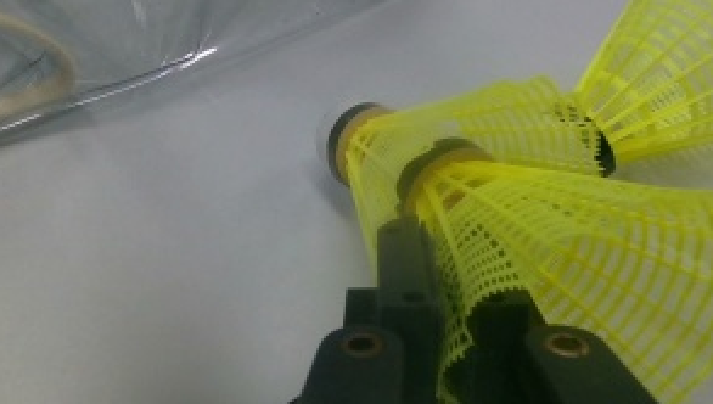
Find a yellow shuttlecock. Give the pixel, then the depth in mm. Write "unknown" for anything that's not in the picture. (599, 266), 115 millimetres
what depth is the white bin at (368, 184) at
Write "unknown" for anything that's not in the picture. unknown
